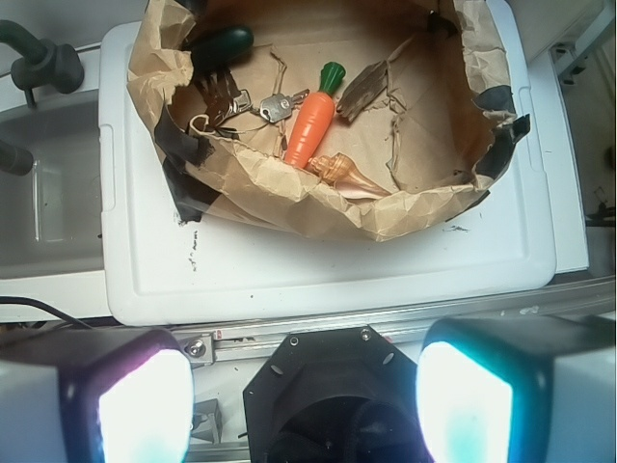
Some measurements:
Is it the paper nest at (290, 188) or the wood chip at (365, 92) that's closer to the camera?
the paper nest
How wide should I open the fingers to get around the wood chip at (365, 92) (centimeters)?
roughly 2.3 cm
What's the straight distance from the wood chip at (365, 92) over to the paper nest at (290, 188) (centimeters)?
roughly 16.0 cm
